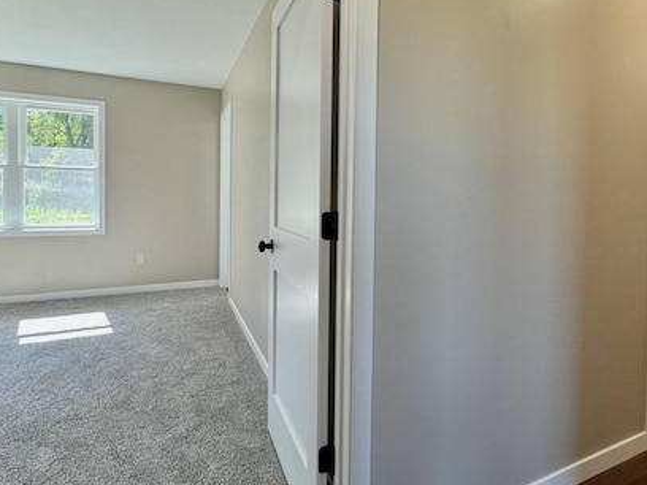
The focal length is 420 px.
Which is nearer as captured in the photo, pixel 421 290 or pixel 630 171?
pixel 421 290

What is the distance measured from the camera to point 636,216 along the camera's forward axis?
1.70m

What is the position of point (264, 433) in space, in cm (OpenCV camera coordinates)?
(-27, 94, 228)

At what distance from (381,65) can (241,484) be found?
1.74m

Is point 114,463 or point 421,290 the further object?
point 114,463

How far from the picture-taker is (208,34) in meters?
3.45

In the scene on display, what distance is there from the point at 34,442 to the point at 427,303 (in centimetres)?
205

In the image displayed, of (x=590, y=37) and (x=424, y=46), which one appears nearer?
(x=424, y=46)

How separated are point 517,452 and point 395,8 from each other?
1.65 meters

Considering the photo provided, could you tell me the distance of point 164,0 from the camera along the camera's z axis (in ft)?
9.39

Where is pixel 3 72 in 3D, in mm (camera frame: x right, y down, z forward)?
(-3130, -1745, 4715)

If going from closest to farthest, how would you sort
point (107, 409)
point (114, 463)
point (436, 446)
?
point (436, 446) → point (114, 463) → point (107, 409)

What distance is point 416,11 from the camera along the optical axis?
1239mm

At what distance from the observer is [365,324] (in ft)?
4.26

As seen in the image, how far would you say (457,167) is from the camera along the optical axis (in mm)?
1350

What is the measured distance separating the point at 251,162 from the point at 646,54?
8.74ft

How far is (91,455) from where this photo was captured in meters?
2.19

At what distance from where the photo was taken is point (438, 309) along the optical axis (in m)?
1.39

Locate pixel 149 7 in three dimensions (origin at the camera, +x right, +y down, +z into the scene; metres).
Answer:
(-1.15, -1.62, 2.99)

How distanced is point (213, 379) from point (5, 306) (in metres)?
3.15

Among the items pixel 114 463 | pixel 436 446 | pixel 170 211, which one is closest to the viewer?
pixel 436 446

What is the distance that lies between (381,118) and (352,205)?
0.28 meters

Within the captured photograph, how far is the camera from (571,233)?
1.57m
